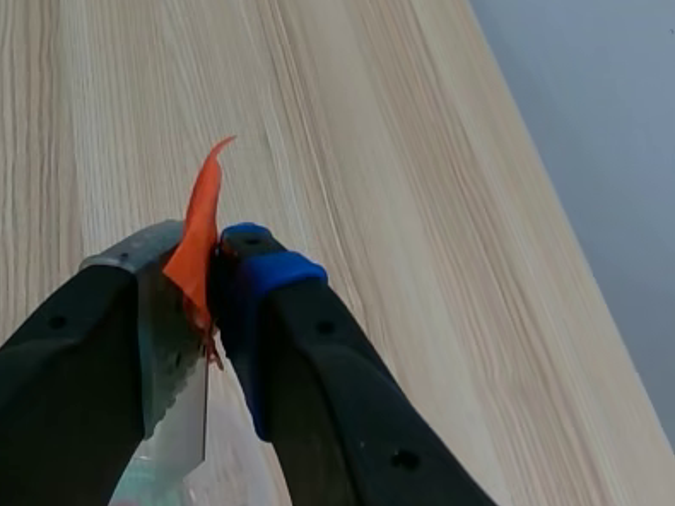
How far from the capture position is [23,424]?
7.0 centimetres

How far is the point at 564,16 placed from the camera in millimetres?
787

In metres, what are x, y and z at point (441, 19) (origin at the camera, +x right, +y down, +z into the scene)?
(0.101, -0.228, 0.658)

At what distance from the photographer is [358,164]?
52.8 centimetres

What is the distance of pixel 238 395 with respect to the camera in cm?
39.8

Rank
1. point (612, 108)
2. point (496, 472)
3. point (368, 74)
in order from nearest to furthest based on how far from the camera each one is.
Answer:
1. point (496, 472)
2. point (368, 74)
3. point (612, 108)

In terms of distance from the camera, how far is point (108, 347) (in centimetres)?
9.3

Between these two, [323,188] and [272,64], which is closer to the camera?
[323,188]

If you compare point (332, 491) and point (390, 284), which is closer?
point (332, 491)

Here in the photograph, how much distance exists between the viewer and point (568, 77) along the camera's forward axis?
33.15 inches

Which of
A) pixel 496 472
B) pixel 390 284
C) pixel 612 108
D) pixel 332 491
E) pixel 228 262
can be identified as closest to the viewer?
pixel 332 491

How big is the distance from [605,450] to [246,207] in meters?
0.307

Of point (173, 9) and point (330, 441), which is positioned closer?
point (330, 441)

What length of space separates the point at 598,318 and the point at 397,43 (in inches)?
11.60

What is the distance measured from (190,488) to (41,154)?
0.233 metres

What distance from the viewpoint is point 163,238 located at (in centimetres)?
11.8

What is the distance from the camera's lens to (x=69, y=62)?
464 mm

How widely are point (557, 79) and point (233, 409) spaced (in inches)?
25.30

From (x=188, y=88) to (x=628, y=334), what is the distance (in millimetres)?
913

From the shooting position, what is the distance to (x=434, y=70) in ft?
2.027

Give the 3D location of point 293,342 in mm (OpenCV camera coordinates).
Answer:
(-6, 12, 89)

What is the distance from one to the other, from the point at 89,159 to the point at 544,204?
377 millimetres

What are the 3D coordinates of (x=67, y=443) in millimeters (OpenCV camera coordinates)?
(-34, 24, 82)
